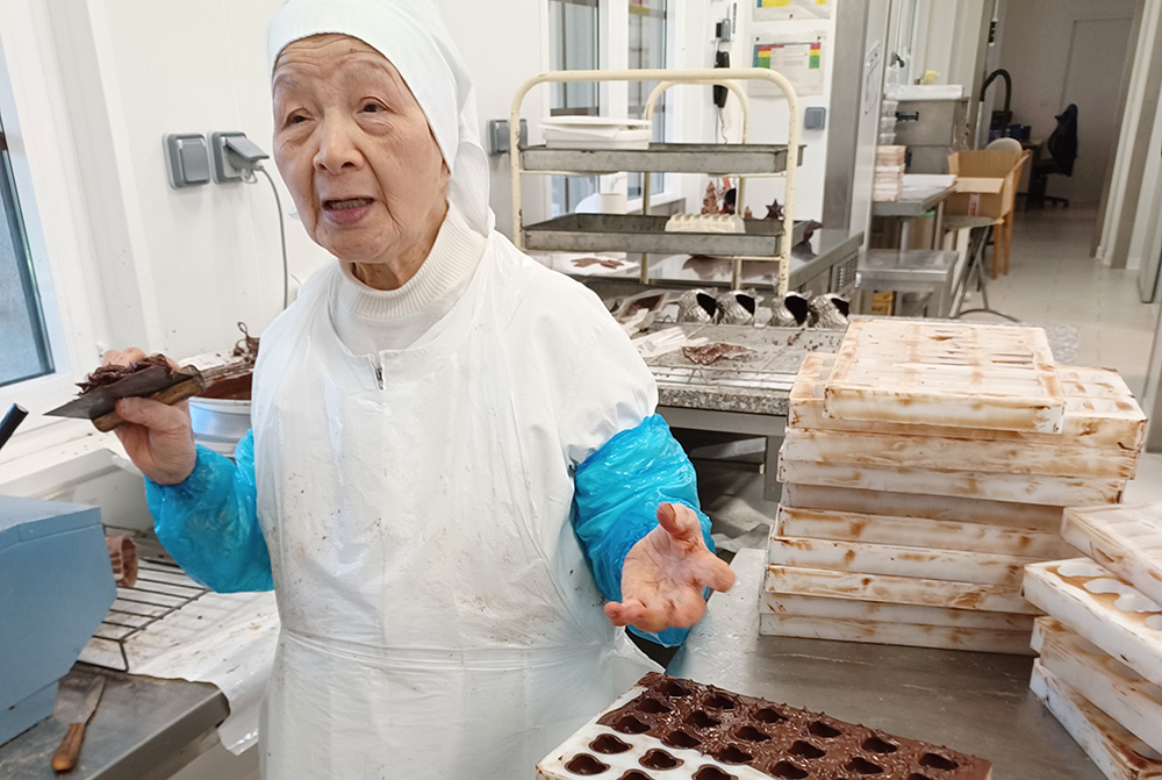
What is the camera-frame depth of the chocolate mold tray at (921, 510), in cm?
102.9
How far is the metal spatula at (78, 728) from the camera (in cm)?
127.6
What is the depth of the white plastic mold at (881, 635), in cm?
104.8
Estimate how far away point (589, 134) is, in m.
2.535
